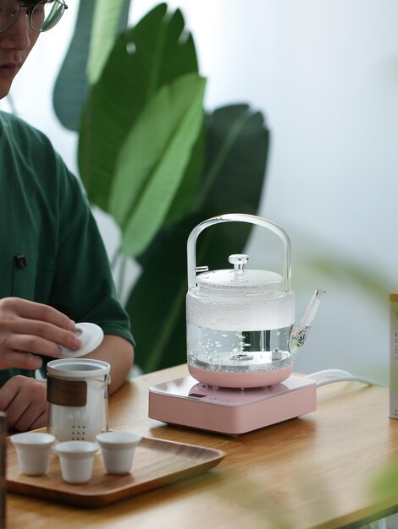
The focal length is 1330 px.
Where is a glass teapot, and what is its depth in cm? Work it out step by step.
Pixel: (242, 316)
Edges: (235, 213), (247, 387)
Size in the image = √((247 - 235)² + (387 - 213)²) = 174 px
Real size ≈ 23.4 cm
Depth = focal length · real size / size in the image = 1330 · 23.4 / 174 = 178.9 cm
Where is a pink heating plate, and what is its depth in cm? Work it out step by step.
Pixel: (230, 404)
Edges: (149, 407), (315, 402)
Size in the image = √((315 - 149)² + (407 - 402)²) = 166 px
Real size ≈ 21.6 cm
Depth = focal length · real size / size in the image = 1330 · 21.6 / 166 = 173.1 cm
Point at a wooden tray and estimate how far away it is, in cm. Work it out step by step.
Pixel: (108, 486)
Edges: (7, 488), (223, 455)
Size in the image = √((223 - 7)² + (488 - 455)²) = 219 px
Real size ≈ 24.7 cm
Depth = focal length · real size / size in the image = 1330 · 24.7 / 219 = 150.0 cm
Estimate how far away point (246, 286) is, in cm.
176.3
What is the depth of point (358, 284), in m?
0.908
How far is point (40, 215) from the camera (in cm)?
209.3
